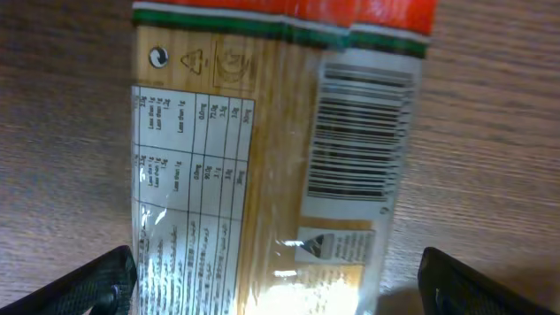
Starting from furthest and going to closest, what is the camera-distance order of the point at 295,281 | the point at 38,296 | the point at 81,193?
the point at 81,193
the point at 295,281
the point at 38,296

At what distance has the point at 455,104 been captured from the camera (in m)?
0.113

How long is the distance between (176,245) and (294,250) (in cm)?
3.4

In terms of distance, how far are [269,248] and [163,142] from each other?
0.041 meters

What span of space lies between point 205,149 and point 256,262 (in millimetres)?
35

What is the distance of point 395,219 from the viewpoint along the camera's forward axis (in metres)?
0.120

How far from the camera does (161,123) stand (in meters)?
0.076

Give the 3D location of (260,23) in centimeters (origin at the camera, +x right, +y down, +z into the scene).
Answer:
(-0.5, -3.2, 6.8)

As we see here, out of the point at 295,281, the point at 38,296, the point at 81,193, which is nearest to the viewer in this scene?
the point at 38,296

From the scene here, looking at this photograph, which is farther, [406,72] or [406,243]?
[406,243]

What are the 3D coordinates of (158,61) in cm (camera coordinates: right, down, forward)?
(-3.1, -2.4, 7.3)

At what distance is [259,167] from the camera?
76mm

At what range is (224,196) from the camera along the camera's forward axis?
7.8 cm

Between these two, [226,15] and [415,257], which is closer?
[226,15]

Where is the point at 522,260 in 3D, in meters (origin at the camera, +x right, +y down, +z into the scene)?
(0.109, 0.046, 0.129)

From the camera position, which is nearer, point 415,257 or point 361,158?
point 361,158

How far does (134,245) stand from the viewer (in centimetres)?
8.4

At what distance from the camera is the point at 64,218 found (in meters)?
0.110

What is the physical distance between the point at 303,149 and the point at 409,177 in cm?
6.5

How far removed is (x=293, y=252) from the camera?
3.19 inches

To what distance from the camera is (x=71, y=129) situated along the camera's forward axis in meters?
0.104

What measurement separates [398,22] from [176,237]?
8.1 cm
